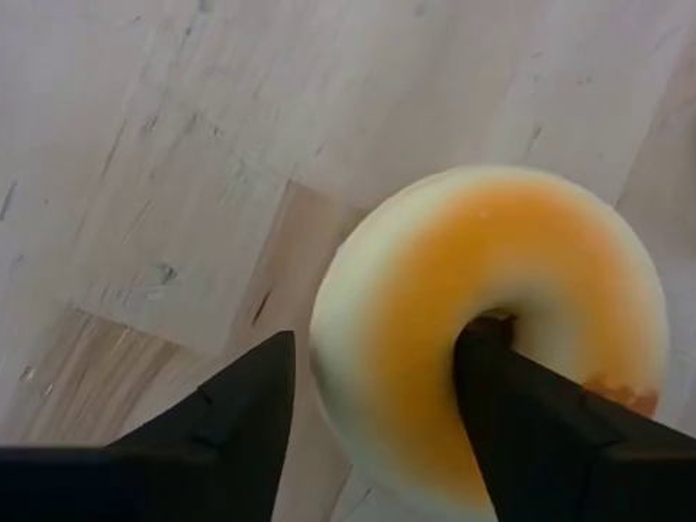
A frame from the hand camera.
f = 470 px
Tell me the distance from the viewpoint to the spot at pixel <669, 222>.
13.6 cm
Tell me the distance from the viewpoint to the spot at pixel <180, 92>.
11.1 cm
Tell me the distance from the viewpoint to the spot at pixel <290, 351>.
9.3 cm
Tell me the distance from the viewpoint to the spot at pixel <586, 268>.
10.3 cm
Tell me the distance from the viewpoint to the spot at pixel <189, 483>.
4.6 cm
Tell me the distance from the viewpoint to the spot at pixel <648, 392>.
11.0 cm
